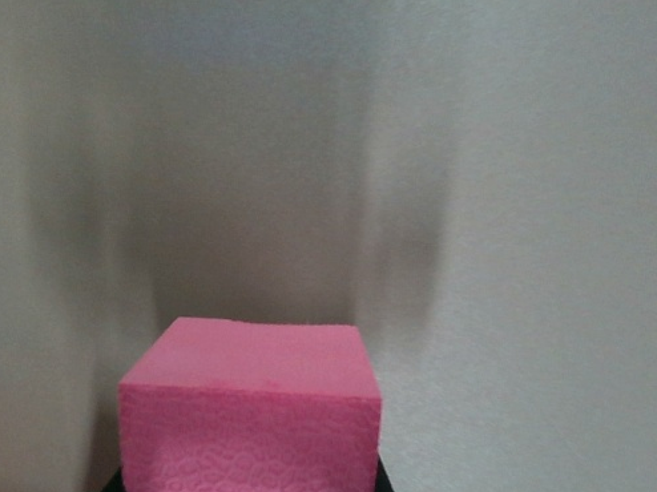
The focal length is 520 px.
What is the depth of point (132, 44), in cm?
17.1
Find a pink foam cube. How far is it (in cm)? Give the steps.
Position in the image: (250, 420)
Opposite edges: (123, 460), (377, 460)
Size in the image = 377 − 123 = 254 px
Real size ≈ 5.8 cm
Distance = focal length × real size / size in the image = 520 × 5.8 / 254 = 11.9 cm
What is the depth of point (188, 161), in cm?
17.8
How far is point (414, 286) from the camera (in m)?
0.181
